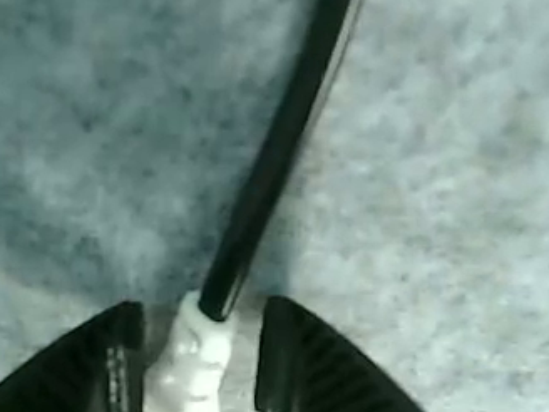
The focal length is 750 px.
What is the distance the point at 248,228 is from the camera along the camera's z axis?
0.349 feet

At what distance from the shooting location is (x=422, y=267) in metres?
0.12

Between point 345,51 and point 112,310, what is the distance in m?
0.05

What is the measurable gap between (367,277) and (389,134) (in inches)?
1.07

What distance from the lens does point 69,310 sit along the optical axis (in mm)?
119

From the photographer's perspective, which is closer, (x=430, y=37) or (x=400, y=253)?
(x=430, y=37)

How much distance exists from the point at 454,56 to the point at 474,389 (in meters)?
0.07

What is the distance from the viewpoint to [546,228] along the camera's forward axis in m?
0.11

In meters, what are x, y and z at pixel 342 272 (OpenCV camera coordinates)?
(0.010, 0.010, 0.116)

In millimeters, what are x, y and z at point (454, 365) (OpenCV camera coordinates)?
(31, 28, 135)

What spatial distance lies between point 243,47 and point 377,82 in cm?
1.7

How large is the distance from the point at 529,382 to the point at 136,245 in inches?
3.00

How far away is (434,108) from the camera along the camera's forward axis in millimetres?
97

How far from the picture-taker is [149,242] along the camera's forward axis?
0.11 meters

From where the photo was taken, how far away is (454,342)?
0.13 meters

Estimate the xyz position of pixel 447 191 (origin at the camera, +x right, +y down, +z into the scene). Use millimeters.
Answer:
(24, -2, 107)

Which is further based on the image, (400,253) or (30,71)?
(400,253)

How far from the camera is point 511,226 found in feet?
0.37

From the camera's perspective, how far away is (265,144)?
98 mm

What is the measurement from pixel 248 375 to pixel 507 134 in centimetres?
5.9
